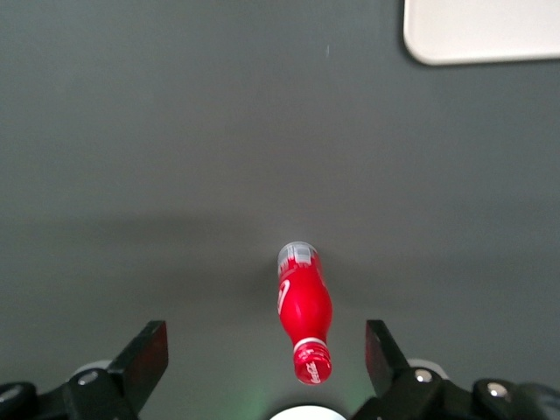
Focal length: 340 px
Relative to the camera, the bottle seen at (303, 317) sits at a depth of twenty-nine centimetres.
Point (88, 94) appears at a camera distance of thirty-five centimetres.
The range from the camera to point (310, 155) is thirty-eight centimetres.
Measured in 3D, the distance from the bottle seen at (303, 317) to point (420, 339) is twenty-six centimetres.
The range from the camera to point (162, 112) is thirty-six centimetres.
